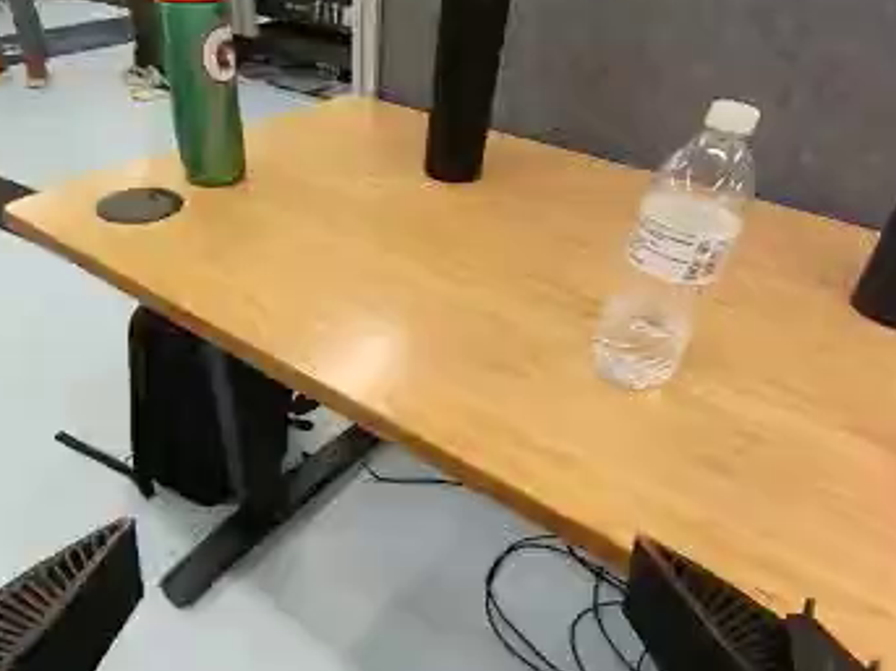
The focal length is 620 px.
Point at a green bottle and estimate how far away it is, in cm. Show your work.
Pixel: (207, 124)
Edges: (164, 75), (234, 64)
Size in the image = √((234 − 164)² + (75 − 64)²) = 71 px
Actual size ≈ 7.2 cm
Depth = focal length × actual size / size in the image = 620 × 7.2 / 71 = 62.9 cm
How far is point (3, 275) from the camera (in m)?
1.862
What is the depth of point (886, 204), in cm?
68.9
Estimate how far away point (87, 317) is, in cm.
170.1
